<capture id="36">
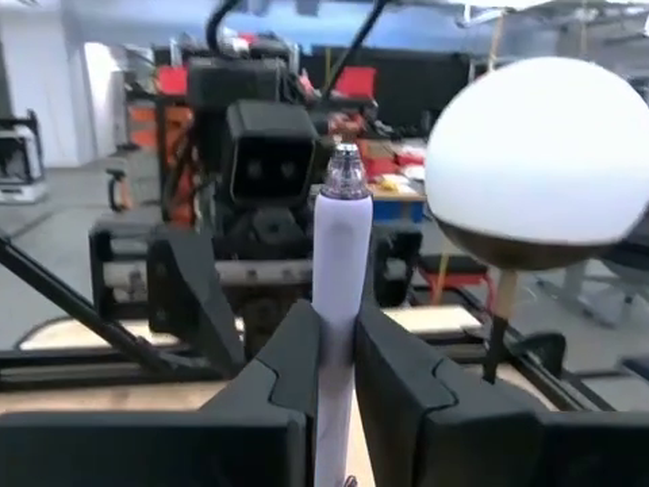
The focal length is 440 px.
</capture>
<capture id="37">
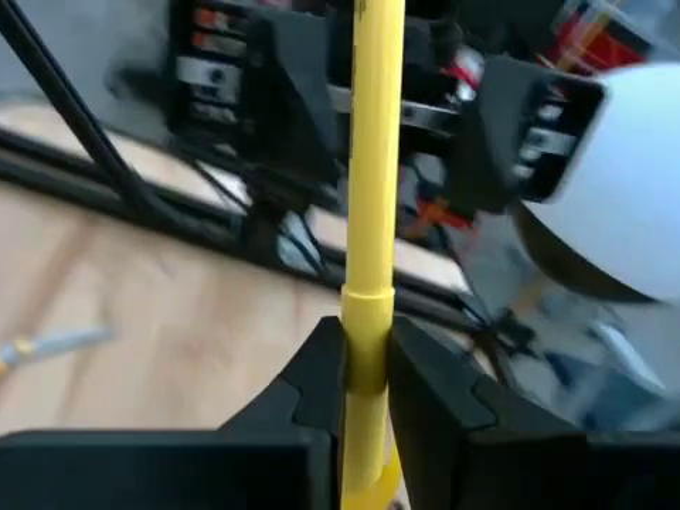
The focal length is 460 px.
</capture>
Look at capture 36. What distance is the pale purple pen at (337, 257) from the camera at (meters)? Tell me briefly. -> 0.09 m from the camera.
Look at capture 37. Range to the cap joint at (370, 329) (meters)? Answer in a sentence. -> The depth is 0.09 m.
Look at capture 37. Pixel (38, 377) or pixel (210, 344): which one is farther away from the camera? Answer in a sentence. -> Pixel (210, 344) is deeper.
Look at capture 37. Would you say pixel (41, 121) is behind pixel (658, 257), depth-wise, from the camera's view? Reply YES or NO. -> YES
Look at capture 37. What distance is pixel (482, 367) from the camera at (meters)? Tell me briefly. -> Looks like 0.61 m.
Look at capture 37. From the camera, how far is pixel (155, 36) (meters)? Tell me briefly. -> Depth: 2.49 m.
